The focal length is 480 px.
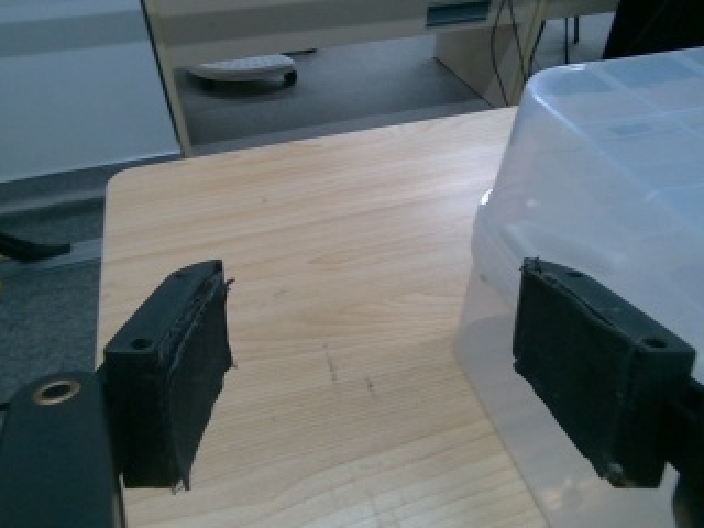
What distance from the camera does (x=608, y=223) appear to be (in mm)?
186

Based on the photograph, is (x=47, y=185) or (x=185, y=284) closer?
(x=185, y=284)

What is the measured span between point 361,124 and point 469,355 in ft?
5.00

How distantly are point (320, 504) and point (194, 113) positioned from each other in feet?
5.76

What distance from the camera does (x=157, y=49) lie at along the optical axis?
1.23 m

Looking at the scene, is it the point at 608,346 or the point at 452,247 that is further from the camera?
the point at 452,247

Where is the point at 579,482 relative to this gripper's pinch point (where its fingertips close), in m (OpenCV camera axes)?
(0.104, 0.096, 0.116)

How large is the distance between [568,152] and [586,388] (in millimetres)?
136

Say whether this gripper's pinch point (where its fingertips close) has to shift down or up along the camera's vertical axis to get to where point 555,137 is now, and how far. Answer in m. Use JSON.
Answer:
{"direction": "up", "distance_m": 0.058}

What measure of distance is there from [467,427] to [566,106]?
18.3 cm

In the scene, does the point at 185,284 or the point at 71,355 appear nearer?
the point at 185,284

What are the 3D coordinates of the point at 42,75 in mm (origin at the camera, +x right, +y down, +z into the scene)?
(-793, -483, 1167)

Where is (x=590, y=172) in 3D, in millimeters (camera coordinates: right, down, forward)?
(90, -35, 187)

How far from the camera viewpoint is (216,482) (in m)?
0.26

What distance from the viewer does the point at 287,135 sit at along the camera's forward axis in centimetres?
165.8

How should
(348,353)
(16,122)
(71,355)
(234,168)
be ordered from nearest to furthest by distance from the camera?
1. (348,353)
2. (234,168)
3. (71,355)
4. (16,122)

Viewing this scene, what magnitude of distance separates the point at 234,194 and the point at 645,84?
32.5 centimetres

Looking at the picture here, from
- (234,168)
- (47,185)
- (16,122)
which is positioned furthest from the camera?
(47,185)

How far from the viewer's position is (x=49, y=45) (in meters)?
1.13

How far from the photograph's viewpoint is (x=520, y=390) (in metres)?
0.26

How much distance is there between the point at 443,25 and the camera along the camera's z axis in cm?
150.2

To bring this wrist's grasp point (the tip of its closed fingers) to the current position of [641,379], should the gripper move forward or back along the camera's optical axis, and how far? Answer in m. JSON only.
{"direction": "back", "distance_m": 0.043}

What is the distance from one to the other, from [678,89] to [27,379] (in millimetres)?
1133

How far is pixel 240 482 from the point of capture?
0.848ft

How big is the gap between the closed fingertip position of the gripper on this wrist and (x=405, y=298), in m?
0.25

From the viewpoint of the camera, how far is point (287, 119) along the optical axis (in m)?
1.74

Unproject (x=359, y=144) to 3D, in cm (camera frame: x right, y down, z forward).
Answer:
(0.7, -12.7, 50.7)
